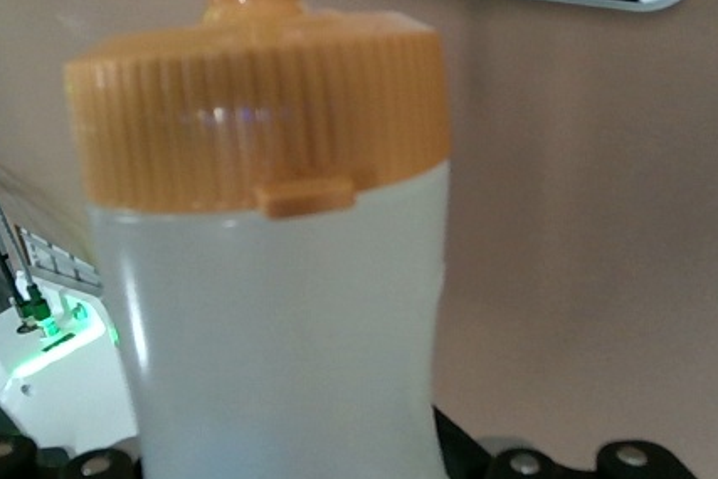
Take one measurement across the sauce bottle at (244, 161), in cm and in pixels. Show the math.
Physical size ≈ 4.9 cm
Endpoints: (82, 163), (448, 160)
Apparent size = √((448 - 82)² + (163 - 160)²) = 366 px
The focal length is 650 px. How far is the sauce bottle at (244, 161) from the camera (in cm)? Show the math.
Depth = focal length × physical size / apparent size = 650 × 4.9 / 366 = 8.7 cm
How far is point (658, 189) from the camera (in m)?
0.257
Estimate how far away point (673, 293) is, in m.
0.270
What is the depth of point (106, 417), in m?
0.556
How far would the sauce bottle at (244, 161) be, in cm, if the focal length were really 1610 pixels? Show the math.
Depth = focal length × physical size / apparent size = 1610 × 4.9 / 366 = 21.6 cm
